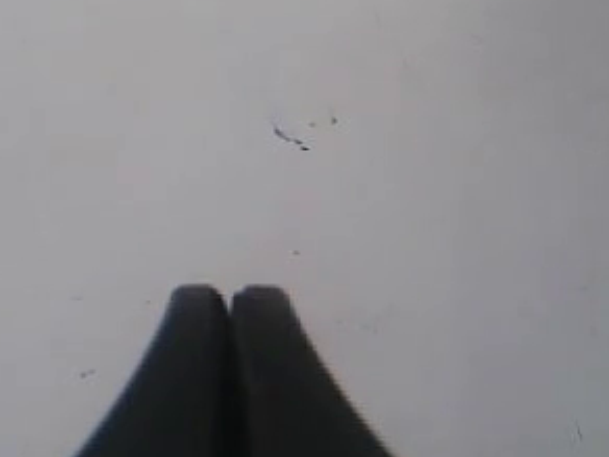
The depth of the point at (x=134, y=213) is 311 millimetres.
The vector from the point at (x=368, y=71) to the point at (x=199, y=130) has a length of 64 millimetres.
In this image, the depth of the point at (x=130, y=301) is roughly 292 millimetres.
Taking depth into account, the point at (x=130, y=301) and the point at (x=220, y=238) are 33 millimetres apart.
